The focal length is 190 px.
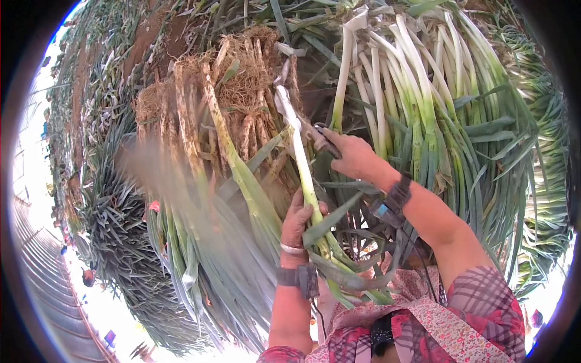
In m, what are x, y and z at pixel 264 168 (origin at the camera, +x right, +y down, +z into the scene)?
(-0.082, -0.045, 0.461)

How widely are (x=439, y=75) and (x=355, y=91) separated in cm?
27.3

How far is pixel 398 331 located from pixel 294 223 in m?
0.267

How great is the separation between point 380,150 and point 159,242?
77.7 centimetres

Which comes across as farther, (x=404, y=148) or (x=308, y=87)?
(x=308, y=87)

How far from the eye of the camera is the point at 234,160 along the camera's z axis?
1.192ft

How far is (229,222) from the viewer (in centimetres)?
39.9

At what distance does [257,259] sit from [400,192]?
1.165ft

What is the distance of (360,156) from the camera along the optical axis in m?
0.319

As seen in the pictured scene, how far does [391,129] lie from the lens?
0.486m

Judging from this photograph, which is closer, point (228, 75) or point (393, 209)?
point (393, 209)

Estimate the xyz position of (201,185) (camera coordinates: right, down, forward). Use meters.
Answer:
(-0.212, -0.004, 0.376)

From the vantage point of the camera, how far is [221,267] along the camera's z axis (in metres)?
0.383

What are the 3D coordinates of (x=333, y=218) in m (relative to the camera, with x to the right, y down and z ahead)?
(0.065, 0.056, 0.328)

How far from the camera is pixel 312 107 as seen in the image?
804 millimetres

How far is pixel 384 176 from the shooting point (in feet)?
0.970

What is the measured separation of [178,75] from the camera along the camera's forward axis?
0.319 metres

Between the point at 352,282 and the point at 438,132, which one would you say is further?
the point at 438,132

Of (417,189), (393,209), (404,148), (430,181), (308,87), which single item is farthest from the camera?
(308,87)

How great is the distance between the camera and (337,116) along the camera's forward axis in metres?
0.503

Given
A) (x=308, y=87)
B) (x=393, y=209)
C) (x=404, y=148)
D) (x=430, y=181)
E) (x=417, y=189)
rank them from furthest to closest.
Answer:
(x=308, y=87) > (x=404, y=148) > (x=430, y=181) > (x=393, y=209) > (x=417, y=189)

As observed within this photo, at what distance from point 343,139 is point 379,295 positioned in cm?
30.5

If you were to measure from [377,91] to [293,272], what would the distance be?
19.56 inches
